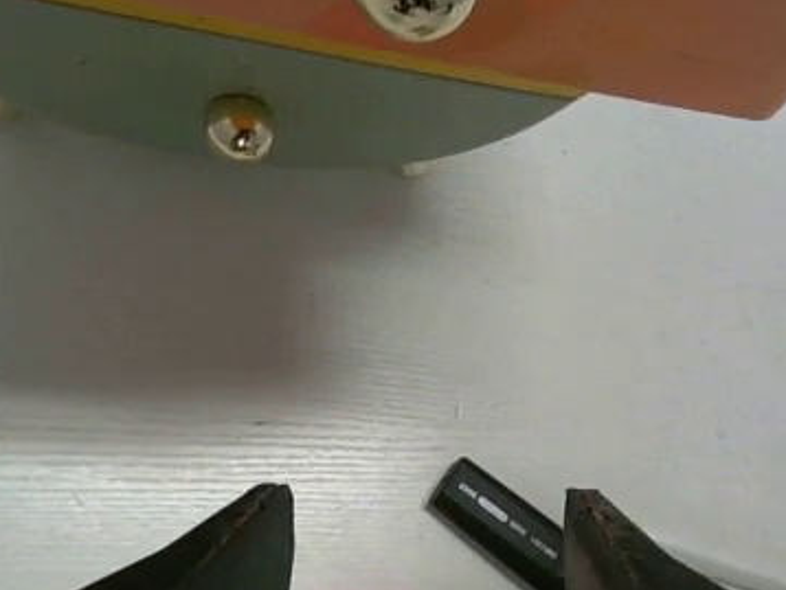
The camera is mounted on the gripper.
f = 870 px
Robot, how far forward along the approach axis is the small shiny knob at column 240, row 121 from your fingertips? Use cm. 15.9
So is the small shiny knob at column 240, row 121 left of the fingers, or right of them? left
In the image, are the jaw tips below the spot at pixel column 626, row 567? no
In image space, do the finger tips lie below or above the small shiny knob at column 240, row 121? below
